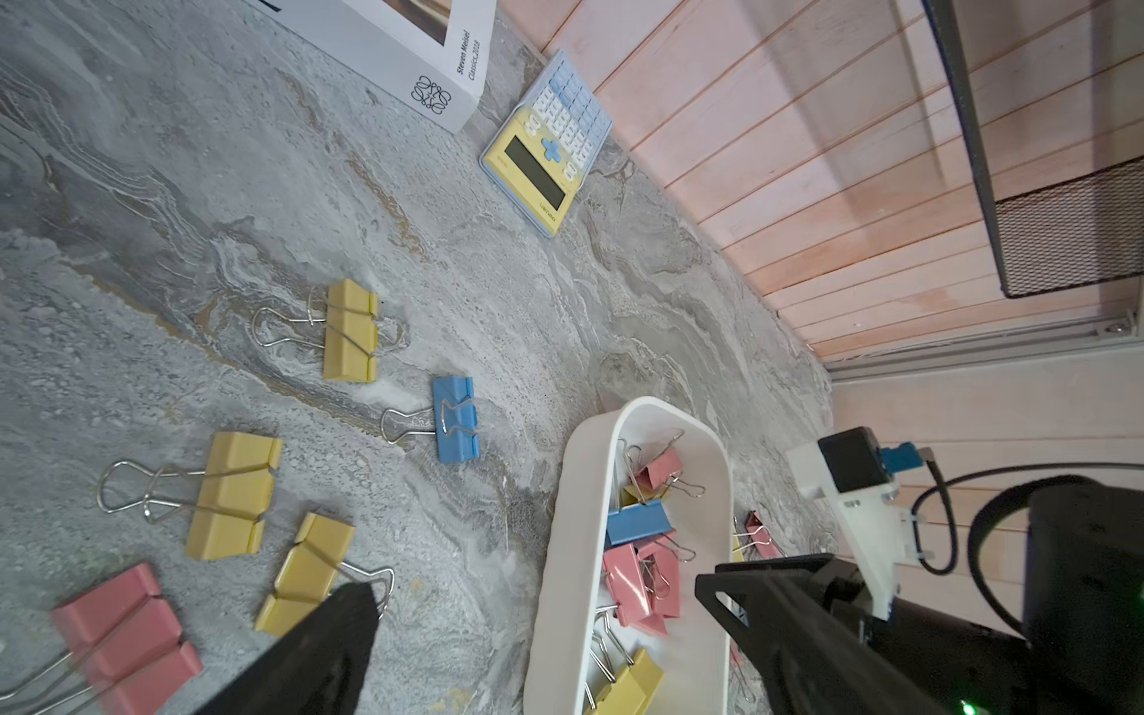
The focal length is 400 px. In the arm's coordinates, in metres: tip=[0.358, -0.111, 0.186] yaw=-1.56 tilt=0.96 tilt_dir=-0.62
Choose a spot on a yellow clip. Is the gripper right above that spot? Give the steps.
Yellow clip: pixel (236, 487)
Spot straight below the gripper: (363, 526)
Gap right in the picture: about -0.059 m
Gap up in the picture: about 0.021 m
Picture right, in the arm's axes = (cos(yaw), sin(yaw)) = (cos(-1.56), sin(-1.56)) = (0.011, -1.000)
Picture up, in the arm's axes = (-sin(yaw), cos(yaw)) = (1.000, 0.011)
Move = gap right * picture right + gap up * picture up = -0.059 * (0.011, -1.000) + 0.021 * (1.000, 0.011) = (0.020, 0.059) m
New position = tip + move = (0.358, -0.111) + (0.020, 0.059) = (0.378, -0.052) m
Distance to move = sqrt(0.020^2 + 0.059^2) = 0.062 m
Lined up (within 0.02 m)? 0.062 >= 0.02, so no
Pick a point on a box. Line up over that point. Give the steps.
Box: pixel (414, 46)
Spot straight below the gripper: (363, 526)
Gap right in the picture: about -0.013 m (measured parallel to the ground, though from here the point appears right of the landing spot)
Gap up in the picture: about 0.258 m
Picture right, in the arm's axes = (cos(yaw), sin(yaw)) = (cos(-1.56), sin(-1.56)) = (0.011, -1.000)
Picture up, in the arm's axes = (-sin(yaw), cos(yaw)) = (1.000, 0.011)
Move = gap right * picture right + gap up * picture up = -0.013 * (0.011, -1.000) + 0.258 * (1.000, 0.011) = (0.258, 0.016) m
New position = tip + move = (0.358, -0.111) + (0.258, 0.016) = (0.616, -0.095) m
Distance to move = sqrt(0.258^2 + 0.016^2) = 0.258 m
Lined up already (within 0.02 m)? 0.258 >= 0.02, so no
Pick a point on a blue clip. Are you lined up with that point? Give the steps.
Blue clip: pixel (454, 410)
Spot straight below the gripper: (363, 526)
Gap right in the picture: about 0.040 m
Gap up in the picture: about 0.062 m
Picture right, in the arm's axes = (cos(yaw), sin(yaw)) = (cos(-1.56), sin(-1.56)) = (0.011, -1.000)
Picture up, in the arm's axes = (-sin(yaw), cos(yaw)) = (1.000, 0.011)
Move = gap right * picture right + gap up * picture up = 0.040 * (0.011, -1.000) + 0.062 * (1.000, 0.011) = (0.062, -0.039) m
New position = tip + move = (0.358, -0.111) + (0.062, -0.039) = (0.420, -0.150) m
Distance to move = sqrt(0.062^2 + (-0.039)^2) = 0.073 m
Lined up (within 0.02 m)? 0.073 >= 0.02, so no
